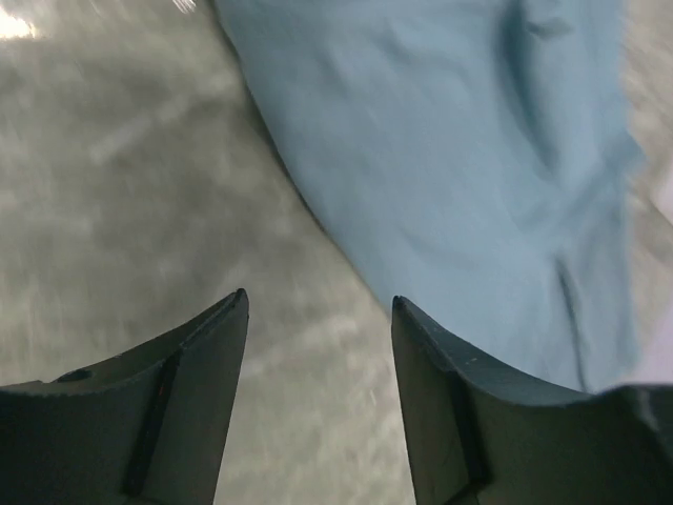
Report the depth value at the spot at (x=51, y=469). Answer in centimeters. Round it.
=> It's about 5 centimeters away.
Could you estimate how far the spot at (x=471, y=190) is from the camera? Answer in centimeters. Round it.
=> Somewhere near 28 centimeters.
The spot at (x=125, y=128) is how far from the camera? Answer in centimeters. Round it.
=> I'd estimate 16 centimeters.
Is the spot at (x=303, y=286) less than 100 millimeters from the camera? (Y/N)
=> N.
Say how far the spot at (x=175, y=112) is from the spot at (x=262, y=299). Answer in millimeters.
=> Looks like 100 millimeters.
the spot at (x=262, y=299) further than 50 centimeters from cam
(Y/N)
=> N.
